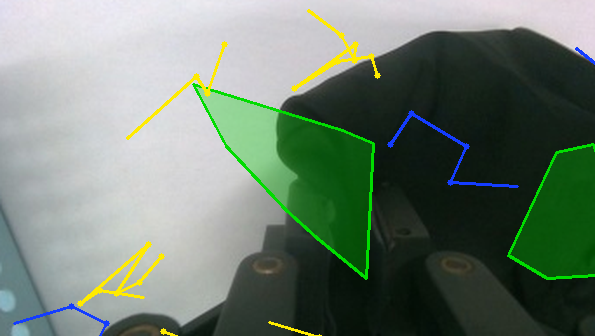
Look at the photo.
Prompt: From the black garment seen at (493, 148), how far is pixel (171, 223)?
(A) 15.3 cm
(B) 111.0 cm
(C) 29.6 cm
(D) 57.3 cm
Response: A

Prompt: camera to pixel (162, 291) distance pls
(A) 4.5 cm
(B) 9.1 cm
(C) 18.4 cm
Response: C

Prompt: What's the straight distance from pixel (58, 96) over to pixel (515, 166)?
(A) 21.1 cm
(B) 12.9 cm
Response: A

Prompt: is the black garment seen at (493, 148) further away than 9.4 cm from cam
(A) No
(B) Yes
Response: B

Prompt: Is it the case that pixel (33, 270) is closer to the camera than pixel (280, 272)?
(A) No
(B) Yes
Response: A

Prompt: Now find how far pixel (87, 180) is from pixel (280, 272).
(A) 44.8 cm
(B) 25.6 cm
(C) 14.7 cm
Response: C

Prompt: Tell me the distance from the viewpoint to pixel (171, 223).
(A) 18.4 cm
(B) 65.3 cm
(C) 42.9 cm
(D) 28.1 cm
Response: A

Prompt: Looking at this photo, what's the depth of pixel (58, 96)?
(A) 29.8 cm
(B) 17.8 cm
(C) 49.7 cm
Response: B

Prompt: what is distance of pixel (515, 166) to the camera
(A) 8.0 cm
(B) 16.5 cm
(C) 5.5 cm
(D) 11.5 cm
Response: B

